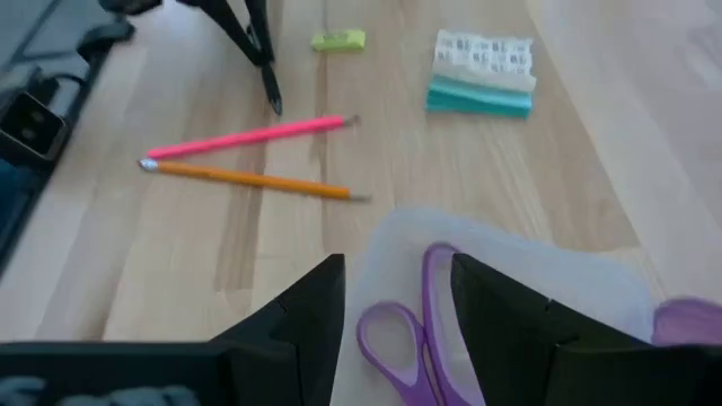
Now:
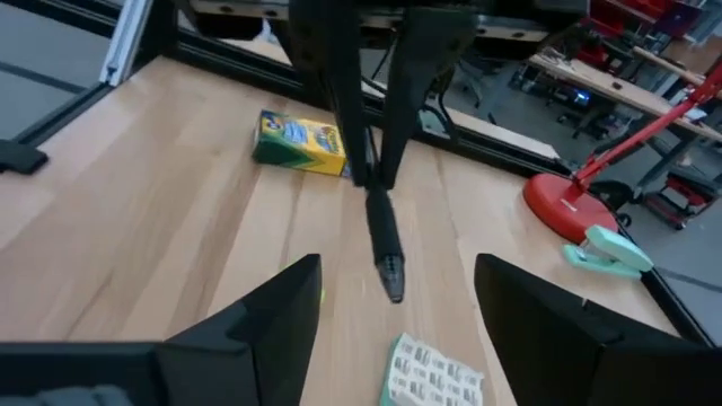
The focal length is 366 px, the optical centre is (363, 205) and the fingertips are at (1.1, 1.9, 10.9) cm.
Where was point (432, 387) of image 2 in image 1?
[476, 62]
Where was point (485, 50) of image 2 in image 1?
out of view
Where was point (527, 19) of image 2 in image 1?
out of view
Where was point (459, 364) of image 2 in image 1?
[504, 40]
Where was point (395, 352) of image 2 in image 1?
[436, 49]
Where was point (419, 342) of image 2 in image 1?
[457, 33]
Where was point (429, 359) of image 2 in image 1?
[471, 45]
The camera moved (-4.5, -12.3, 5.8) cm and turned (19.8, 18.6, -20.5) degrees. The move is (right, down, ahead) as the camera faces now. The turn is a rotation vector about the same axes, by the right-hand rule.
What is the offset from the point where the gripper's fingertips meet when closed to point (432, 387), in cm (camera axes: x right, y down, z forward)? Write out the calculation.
Match in image 1: (476, 62)
Lens distortion: small
Without the rotation = (476, 62) rotated by (-19.8, -18.6, 20.5) degrees = (369, 220)
Disparity in y = 220 - 387 = -167 px
Pixels from centre = 220 - 205 = 15 px
Depth = (focal length · move down - pixels from centre · move ahead) / disparity = (366 · (-12.3) - 15 · 5.8) / (-167) = (-4501.8 - 87) / (-167) = -4588.8 / (-167) = 27.5 cm
Right of the camera = (x - centre x) · depth / focal length = (432 - 363) · 27.5 / 366 = 5.2 cm
Down from the camera = (y - centre y) · depth / focal length = (387 - 205) · 27.5 / 366 = 13.7 cm
From the fingertips = (right, down, depth) - fingertips = (5.2, 13.7, 27.5) - (1.1, 1.9, 10.9) = (4.1, 11.8, 16.6) cm
Between the fingers? no
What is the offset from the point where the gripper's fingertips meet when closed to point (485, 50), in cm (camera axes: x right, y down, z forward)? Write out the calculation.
Match in image 1: out of view, so can't triangulate
Depth ≈ 20.1 cm
Right of the camera = (x - centre x) · depth / focal length = (485 - 363) · 20.1 / 366 = 6.7 cm
Down from the camera = (y - centre y) · depth / focal length = (50 - 205) · 20.1 / 366 = -8.5 cm
From the fingertips = (right, down, depth) - fingertips = (6.7, -8.5, 20.1) - (1.1, 1.9, 10.9) = (5.6, -10.4, 9.2) cm
Between the fingers? no
